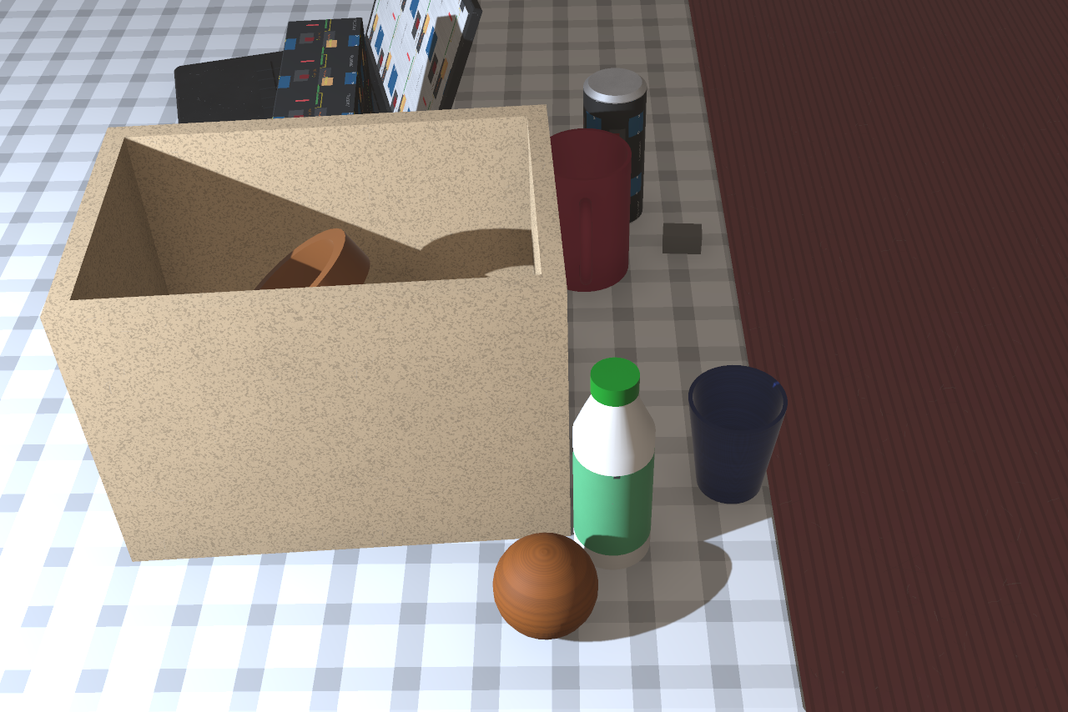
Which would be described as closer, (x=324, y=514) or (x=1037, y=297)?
(x=324, y=514)

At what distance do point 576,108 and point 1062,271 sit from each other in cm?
110.9

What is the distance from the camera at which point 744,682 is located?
0.794 metres

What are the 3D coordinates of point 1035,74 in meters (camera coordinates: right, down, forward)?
(0.974, -0.547, 2.498)

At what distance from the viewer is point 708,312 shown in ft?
3.458

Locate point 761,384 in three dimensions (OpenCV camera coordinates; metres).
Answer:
(0.156, 0.020, 0.885)

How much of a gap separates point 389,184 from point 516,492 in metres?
0.236

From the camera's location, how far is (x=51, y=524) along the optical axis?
904mm

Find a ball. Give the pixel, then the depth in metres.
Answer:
(545, 585), 0.778 metres

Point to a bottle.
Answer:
(613, 468)

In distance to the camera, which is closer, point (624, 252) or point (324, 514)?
point (324, 514)

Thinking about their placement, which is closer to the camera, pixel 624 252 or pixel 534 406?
pixel 534 406

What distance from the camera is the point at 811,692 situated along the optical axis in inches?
58.84

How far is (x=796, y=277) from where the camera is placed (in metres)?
2.059

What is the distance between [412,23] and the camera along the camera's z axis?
1219 mm

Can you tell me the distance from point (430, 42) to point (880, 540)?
0.901 meters

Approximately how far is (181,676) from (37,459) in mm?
239

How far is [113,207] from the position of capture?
0.833 m

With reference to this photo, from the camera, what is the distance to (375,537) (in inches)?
34.40
